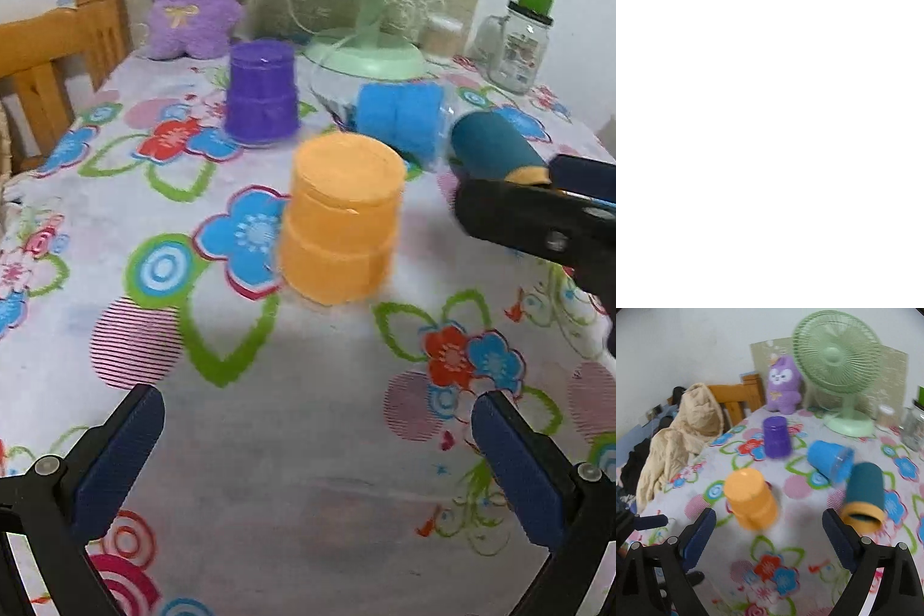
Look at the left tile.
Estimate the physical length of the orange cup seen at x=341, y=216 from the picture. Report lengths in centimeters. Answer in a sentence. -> Measured end to end, the orange cup seen at x=341, y=216 is approximately 9.2 centimeters.
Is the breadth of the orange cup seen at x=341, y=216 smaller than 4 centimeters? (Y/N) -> N
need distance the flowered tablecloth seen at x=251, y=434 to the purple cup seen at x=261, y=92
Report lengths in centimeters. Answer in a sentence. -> The distance separating the flowered tablecloth seen at x=251, y=434 and the purple cup seen at x=261, y=92 is roughly 23.8 centimeters.
